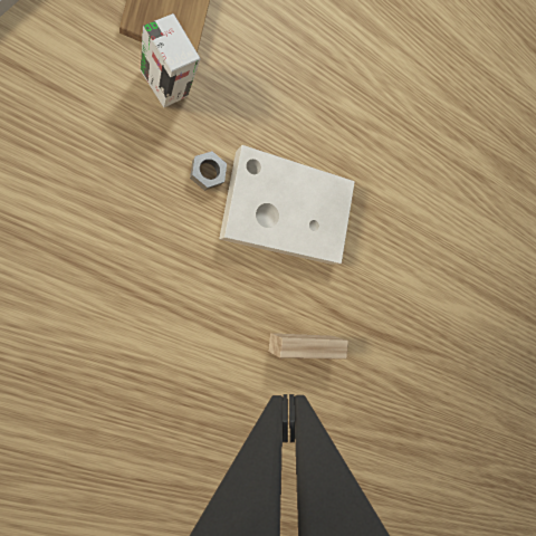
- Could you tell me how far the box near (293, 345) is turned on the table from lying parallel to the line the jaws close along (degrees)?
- ~6°.
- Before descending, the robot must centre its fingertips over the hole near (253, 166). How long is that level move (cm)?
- ~17.3 cm.
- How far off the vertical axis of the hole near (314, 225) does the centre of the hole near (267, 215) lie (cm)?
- ~5.4 cm.
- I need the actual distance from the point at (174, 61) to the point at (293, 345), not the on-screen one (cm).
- ~27.9 cm.
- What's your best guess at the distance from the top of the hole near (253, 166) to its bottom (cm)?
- ~1.3 cm.
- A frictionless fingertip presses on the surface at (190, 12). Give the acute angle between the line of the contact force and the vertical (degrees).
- ~0°.
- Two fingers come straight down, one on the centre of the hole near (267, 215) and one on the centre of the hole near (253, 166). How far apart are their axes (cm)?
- ~5.1 cm.
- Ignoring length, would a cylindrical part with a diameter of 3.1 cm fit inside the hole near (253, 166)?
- No.
